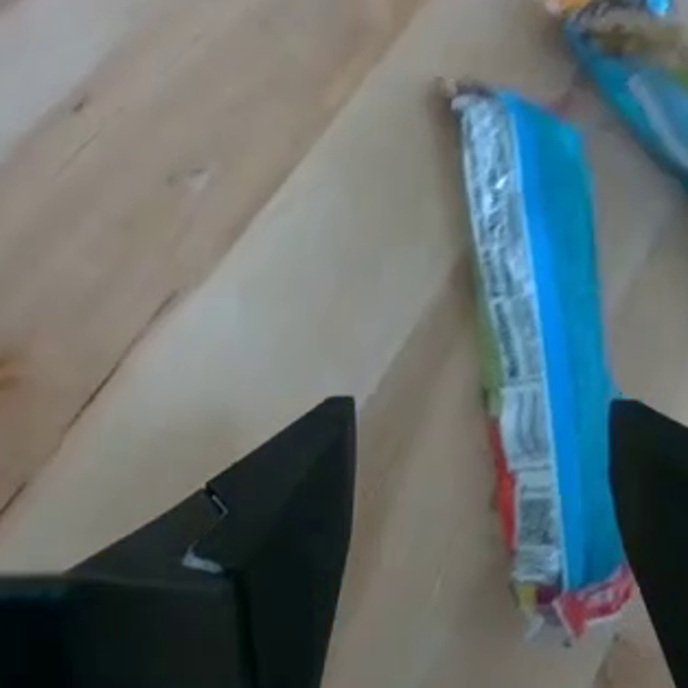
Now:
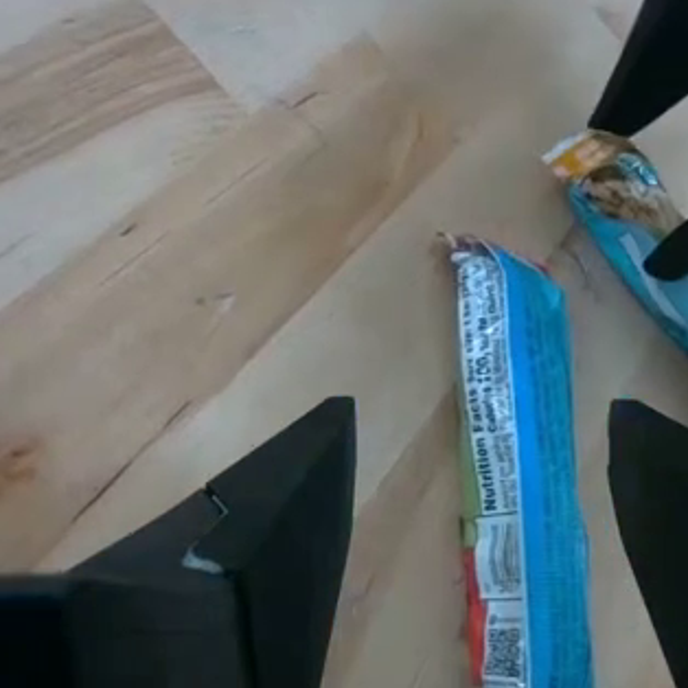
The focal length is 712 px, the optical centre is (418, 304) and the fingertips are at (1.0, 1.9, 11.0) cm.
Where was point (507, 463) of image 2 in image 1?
[528, 327]
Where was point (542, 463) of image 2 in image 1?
[566, 323]
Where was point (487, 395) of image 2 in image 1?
[502, 256]
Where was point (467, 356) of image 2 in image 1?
[478, 215]
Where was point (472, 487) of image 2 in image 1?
[492, 356]
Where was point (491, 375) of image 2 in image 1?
[505, 234]
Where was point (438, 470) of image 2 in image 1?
[456, 339]
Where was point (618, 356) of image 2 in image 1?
[642, 206]
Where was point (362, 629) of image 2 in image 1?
[386, 509]
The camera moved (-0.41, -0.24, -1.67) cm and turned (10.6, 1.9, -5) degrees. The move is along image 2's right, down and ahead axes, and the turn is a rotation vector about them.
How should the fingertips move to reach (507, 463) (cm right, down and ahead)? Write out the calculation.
Same point in image 1: (528, 327)
Lens distortion: small
With the camera's turn undone = (528, 327) rotated by (-10.6, -1.9, 5) degrees = (498, 469)
Parallax in x = 498 - 507 = -9 px, too small to triangulate
Depth by eye ≈ 16.8 cm
Right of the camera = (x - centre x) * depth / focal length = (507 - 418) * 16.8 / 712 = 2.1 cm
Down from the camera = (y - centre y) * depth / focal length = (463 - 304) * 16.8 / 712 = 3.8 cm
Offset = (right, down, depth) - fingertips = (2.1, 3.8, 16.8) - (1.0, 1.9, 11.0) = (1.1, 1.9, 5.8) cm
If I closed now, would that point be between the fingertips? no
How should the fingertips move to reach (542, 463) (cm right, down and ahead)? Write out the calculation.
Same point in image 1: (566, 323)
Lens distortion: small
With the camera's turn undone = (566, 323) rotated by (-10.6, -1.9, 5) degrees = (537, 468)
Parallax in x = 537 - 542 = -5 px, too small to triangulate
Depth by eye ≈ 16.6 cm
Right of the camera = (x - centre x) * depth / focal length = (542 - 418) * 16.6 / 712 = 2.9 cm
Down from the camera = (y - centre y) * depth / focal length = (463 - 304) * 16.6 / 712 = 3.7 cm
Offset = (right, down, depth) - fingertips = (2.9, 3.7, 16.6) - (1.0, 1.9, 11.0) = (1.9, 1.8, 5.6) cm
If I closed now, would that point be between the fingertips? no
